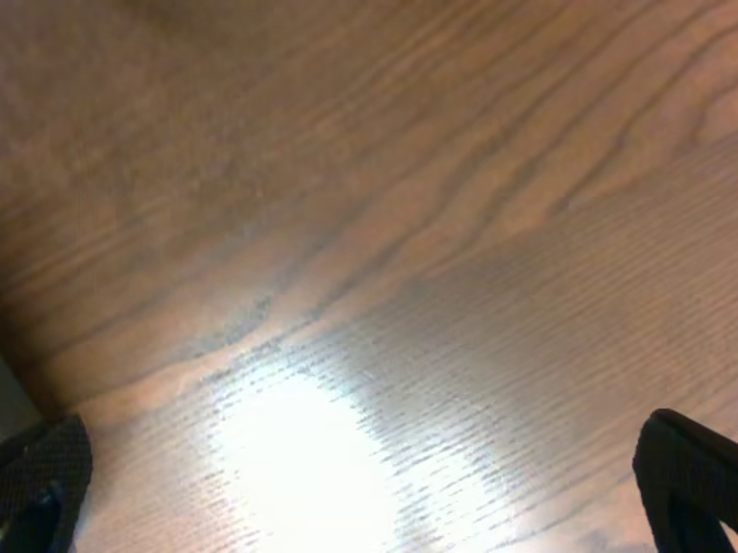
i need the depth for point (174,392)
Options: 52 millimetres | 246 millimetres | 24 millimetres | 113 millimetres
246 millimetres
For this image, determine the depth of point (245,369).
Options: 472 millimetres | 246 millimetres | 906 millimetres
246 millimetres
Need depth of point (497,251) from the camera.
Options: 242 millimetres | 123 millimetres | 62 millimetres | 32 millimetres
242 millimetres
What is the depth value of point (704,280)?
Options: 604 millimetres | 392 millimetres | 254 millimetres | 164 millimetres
254 millimetres
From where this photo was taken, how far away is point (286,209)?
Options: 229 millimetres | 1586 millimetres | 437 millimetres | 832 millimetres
229 millimetres
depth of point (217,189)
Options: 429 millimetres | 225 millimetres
225 millimetres
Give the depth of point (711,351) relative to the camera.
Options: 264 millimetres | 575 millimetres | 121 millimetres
264 millimetres
